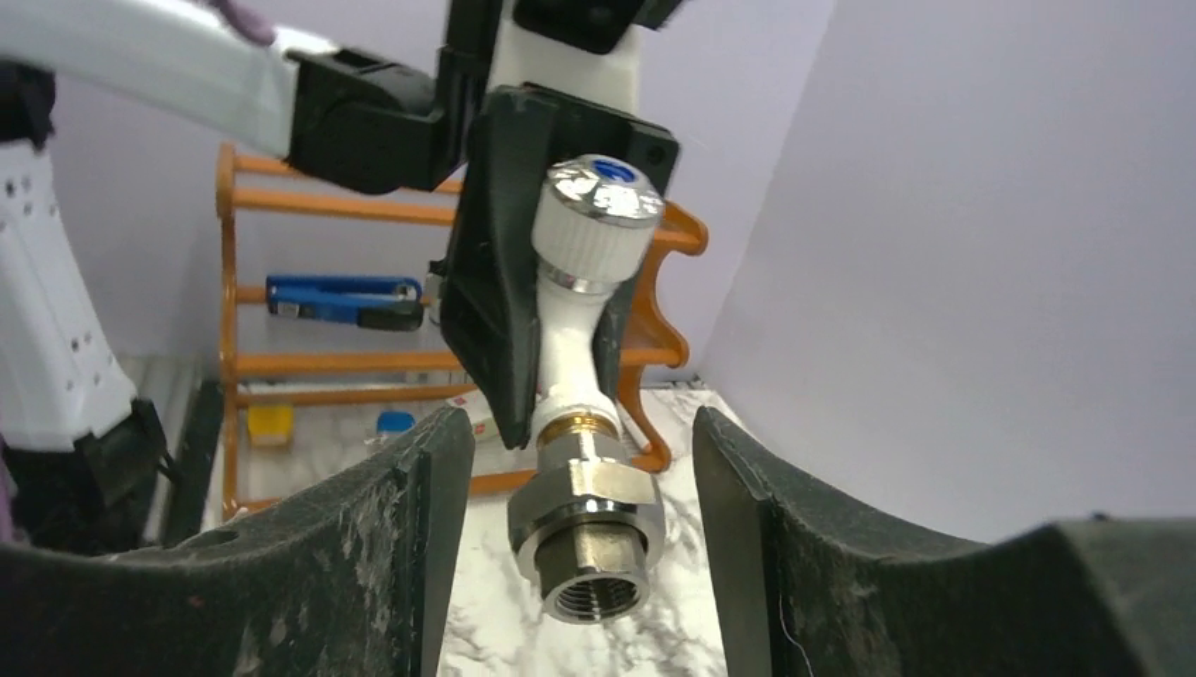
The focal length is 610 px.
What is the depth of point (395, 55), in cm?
64.7
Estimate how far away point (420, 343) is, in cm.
65.4
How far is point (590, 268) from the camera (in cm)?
19.4
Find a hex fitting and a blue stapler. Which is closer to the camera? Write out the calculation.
Hex fitting: at (587, 508), depth ~ 14.4 cm
Blue stapler: at (367, 302), depth ~ 61.3 cm
Depths: 14.4 < 61.3
Answer: hex fitting
